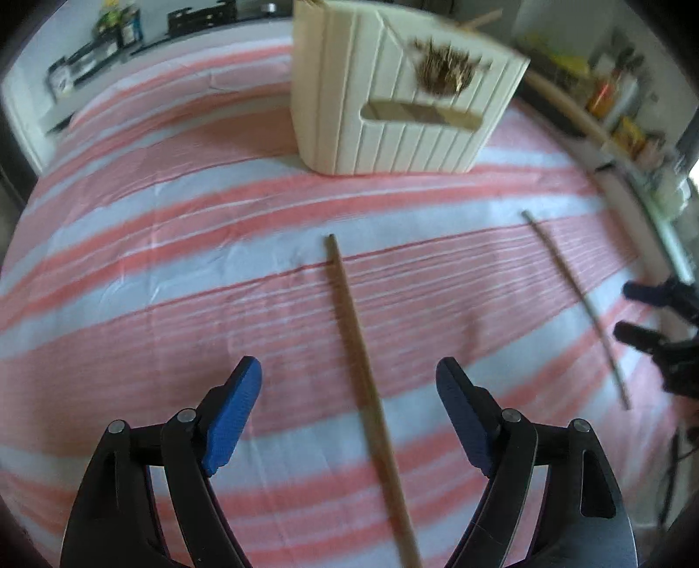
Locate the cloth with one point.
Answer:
[175,245]

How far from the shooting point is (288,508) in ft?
0.319

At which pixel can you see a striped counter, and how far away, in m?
(131, 245), 0.144 m

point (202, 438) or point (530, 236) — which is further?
point (530, 236)

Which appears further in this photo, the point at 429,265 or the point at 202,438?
the point at 429,265

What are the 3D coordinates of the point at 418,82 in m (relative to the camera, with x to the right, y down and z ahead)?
(0.043, -0.125, 0.124)

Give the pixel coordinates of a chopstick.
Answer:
(358, 350)

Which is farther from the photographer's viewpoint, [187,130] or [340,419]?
[187,130]

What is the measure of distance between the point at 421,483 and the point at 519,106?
580 millimetres

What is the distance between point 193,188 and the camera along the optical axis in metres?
0.169

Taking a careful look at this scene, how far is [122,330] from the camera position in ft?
0.394

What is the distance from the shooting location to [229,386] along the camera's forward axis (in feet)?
0.289

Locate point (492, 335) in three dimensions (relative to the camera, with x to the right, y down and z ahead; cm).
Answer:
(9.0, 2.9, 14.9)

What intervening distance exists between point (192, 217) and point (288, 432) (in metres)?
0.147

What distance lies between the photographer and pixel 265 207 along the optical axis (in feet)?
0.551

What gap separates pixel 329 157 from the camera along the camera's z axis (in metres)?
0.174

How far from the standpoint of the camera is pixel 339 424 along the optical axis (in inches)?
4.73

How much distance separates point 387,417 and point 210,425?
0.087 m

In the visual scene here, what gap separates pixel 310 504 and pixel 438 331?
0.382 ft

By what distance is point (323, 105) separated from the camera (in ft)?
0.451

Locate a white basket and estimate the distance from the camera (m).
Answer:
(393, 144), 0.170 m
